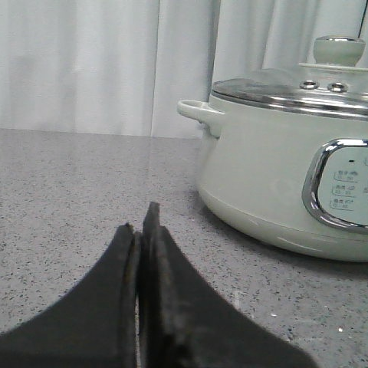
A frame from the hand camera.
Edge to edge, the pale knob at (x=337, y=50) spans 2.7 centimeters.
The pale knob at (x=337, y=50) is at a depth of 36.3 centimeters.
